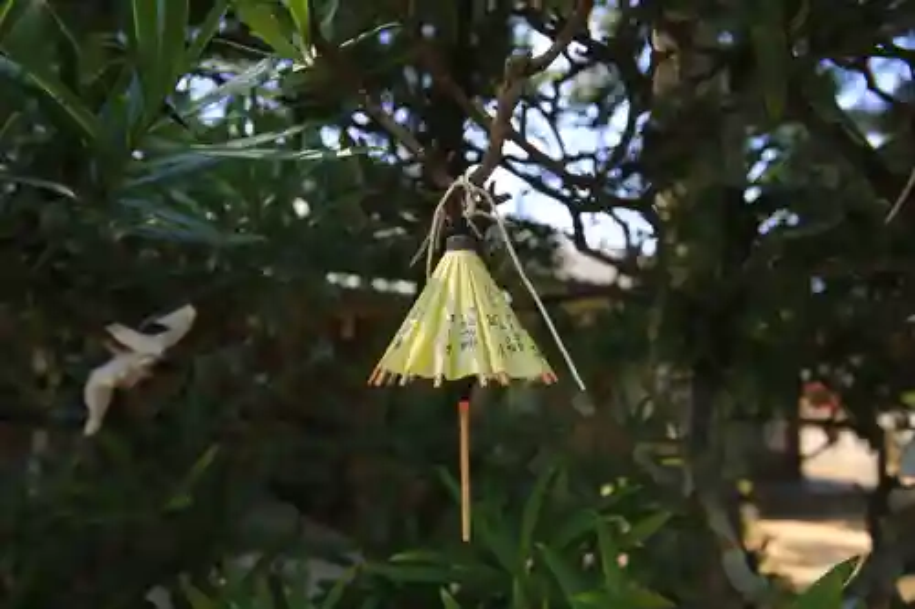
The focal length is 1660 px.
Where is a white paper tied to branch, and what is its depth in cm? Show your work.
Position in the image: (130, 361)
Edge pixels: (83, 432), (185, 306)
Size in the image = sqrt((185 - 83)^2 + (432 - 306)^2) = 162 px
Physical size: about 9.2 cm
Distance from the camera = focal length * physical size / size in the image = 1660 * 9.2 / 162 = 94.3 cm
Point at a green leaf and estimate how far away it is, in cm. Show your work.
Position in the image: (268, 154)
Edge pixels: (189, 152), (363, 150)
Size in the image = sqrt((363 - 189)^2 + (152 - 150)^2) = 174 px
Physical size: about 8.7 cm
Distance from the camera = focal length * physical size / size in the image = 1660 * 8.7 / 174 = 83.0 cm
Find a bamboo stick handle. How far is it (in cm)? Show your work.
Position in the image: (465, 467)
Edge pixels: (463, 401), (465, 542)
Size in the image = sqrt((465 - 463)^2 + (542 - 401)^2) = 141 px
Physical size: about 6.6 cm
Distance from the camera = focal length * physical size / size in the image = 1660 * 6.6 / 141 = 77.7 cm
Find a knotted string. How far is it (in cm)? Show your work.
Position in the image: (493, 214)
Edge pixels: (445, 191), (586, 392)
Size in the image = sqrt((586 - 445)^2 + (392 - 191)^2) = 246 px
Physical size: about 11.7 cm
Distance from the camera = focal length * physical size / size in the image = 1660 * 11.7 / 246 = 79.0 cm
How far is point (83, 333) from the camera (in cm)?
97.6
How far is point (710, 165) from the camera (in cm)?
90.6
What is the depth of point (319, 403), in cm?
100.1
